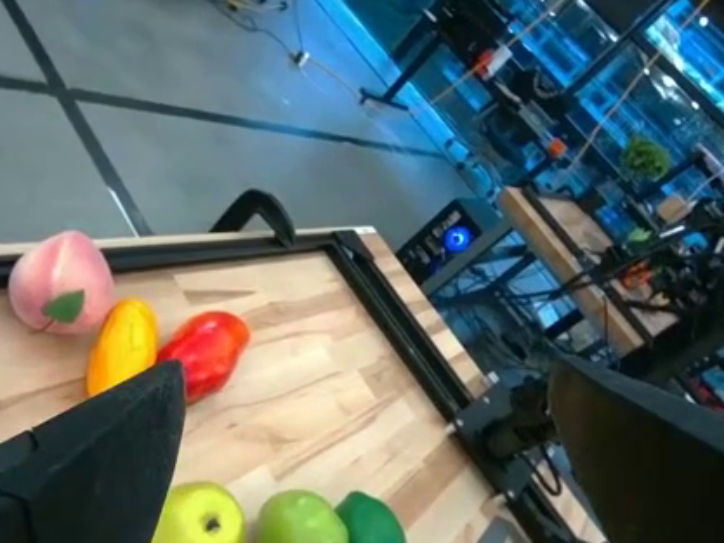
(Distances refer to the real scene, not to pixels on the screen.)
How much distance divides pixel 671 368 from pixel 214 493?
20.29 inches

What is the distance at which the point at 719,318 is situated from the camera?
60.6 centimetres

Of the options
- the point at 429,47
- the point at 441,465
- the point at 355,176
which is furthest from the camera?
the point at 429,47

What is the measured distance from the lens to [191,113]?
2.72 meters

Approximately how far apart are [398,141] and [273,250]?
422.6 centimetres

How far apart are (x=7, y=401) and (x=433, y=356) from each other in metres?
0.58

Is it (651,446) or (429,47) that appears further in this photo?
(429,47)

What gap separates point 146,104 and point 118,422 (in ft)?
8.86

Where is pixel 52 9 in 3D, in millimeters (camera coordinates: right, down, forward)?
(-1406, -1194, 2464)

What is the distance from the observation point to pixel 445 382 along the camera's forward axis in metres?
0.82

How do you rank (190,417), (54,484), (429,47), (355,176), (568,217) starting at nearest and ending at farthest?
(54,484) → (190,417) → (568,217) → (355,176) → (429,47)

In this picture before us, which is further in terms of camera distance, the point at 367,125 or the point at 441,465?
the point at 367,125

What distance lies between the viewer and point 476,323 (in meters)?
2.84

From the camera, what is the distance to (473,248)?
2473 mm

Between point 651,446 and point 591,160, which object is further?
point 591,160

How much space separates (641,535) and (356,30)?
5.78m

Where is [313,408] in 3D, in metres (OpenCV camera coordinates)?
(-0.054, 0.150, 0.611)

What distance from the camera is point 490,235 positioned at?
236.6cm

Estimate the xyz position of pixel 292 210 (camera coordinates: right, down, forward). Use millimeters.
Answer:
(-350, -301, 2788)

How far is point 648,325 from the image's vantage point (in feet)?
6.61

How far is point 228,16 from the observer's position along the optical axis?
3.98 m

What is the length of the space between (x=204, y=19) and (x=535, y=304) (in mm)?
2728

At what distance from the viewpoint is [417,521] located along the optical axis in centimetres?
61.2
